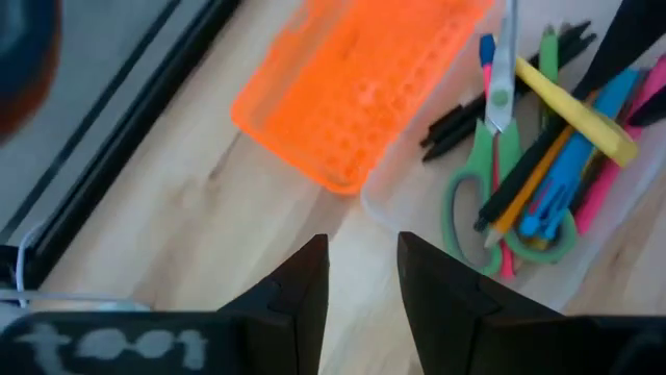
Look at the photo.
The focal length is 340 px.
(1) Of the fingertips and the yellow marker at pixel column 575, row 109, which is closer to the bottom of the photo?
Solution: The fingertips are nearer the bottom of the photo than the yellow marker at pixel column 575, row 109.
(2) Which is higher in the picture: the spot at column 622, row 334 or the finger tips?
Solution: In the picture, the finger tips appear higher than the spot at column 622, row 334.
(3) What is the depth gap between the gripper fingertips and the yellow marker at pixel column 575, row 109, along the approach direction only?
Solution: Roughly 0.103 m ahead of the tips.
